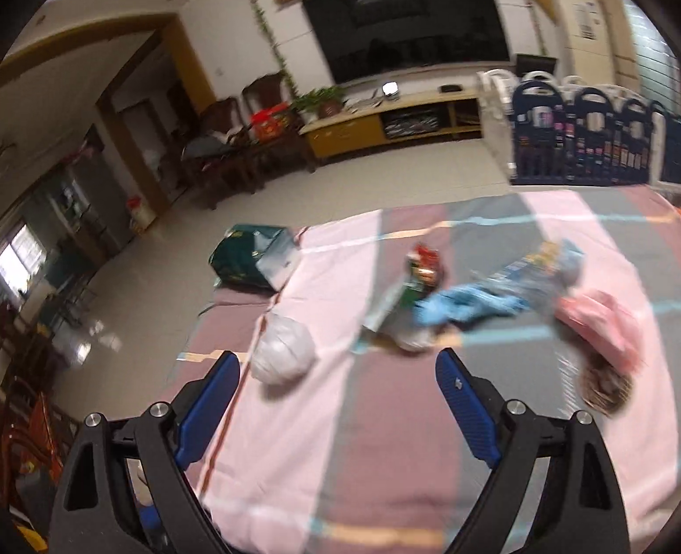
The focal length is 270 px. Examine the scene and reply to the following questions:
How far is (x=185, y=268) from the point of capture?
6.352ft

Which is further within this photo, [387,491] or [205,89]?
[205,89]

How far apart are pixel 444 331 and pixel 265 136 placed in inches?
91.94

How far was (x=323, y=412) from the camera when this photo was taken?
25.3 cm

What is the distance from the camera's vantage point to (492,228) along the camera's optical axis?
1.190 feet

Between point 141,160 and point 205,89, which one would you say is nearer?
point 205,89

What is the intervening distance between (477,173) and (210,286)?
72.06 inches

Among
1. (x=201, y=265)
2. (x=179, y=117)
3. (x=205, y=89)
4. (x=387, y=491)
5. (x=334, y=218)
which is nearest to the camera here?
(x=387, y=491)

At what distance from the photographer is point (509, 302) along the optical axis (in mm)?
259

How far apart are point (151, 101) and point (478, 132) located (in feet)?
15.94

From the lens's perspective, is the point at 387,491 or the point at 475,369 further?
the point at 475,369

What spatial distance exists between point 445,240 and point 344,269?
158mm

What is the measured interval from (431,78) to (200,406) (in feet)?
8.64

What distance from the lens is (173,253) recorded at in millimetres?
2279

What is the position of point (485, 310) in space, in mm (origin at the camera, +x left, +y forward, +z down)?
(-157, 260, 36)

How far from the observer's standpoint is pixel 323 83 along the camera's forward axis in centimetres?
203.7

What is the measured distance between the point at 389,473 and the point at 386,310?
0.17 metres

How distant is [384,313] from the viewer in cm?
28.3

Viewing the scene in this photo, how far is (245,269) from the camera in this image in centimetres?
41.5

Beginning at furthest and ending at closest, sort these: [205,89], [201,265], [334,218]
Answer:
1. [205,89]
2. [201,265]
3. [334,218]

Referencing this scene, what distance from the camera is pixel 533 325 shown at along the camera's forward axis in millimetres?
238

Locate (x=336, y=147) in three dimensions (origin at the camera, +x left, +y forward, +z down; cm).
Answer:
(3.1, 207.2, -108.2)

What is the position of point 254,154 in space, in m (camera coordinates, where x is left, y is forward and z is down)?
(0.783, 2.185, -1.114)
